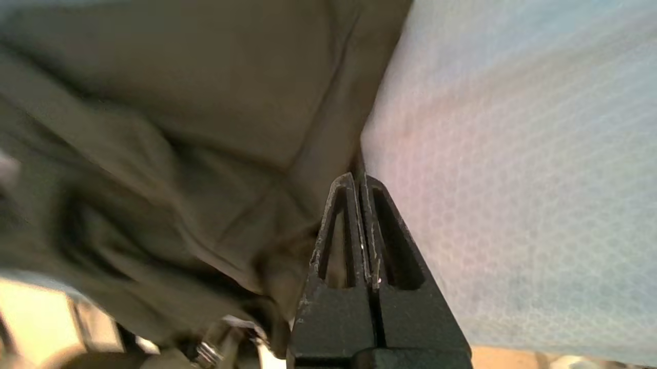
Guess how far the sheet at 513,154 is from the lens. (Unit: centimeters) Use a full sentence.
The depth of the sheet at 513,154 is 18.2 centimetres.
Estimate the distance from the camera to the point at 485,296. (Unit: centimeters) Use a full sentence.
The point at 485,296 sits 20.6 centimetres from the camera.
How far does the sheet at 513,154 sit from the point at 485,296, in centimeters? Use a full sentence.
The sheet at 513,154 lies at a distance from the point at 485,296 of about 9.1 centimetres.
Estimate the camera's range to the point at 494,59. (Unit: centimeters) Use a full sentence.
From the lens, the point at 494,59 is about 17.0 centimetres away.
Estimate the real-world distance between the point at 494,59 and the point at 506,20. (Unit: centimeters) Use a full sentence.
The distance separating the point at 494,59 and the point at 506,20 is roughly 1.9 centimetres.
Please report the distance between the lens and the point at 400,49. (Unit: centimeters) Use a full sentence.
The distance from the camera to the point at 400,49 is 17.8 centimetres.
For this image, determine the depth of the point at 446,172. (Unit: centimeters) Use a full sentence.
Seen from the camera, the point at 446,172 lies at a depth of 19.2 centimetres.
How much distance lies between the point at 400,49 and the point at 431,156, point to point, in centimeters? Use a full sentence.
The point at 431,156 lies at a distance from the point at 400,49 of about 6.1 centimetres.
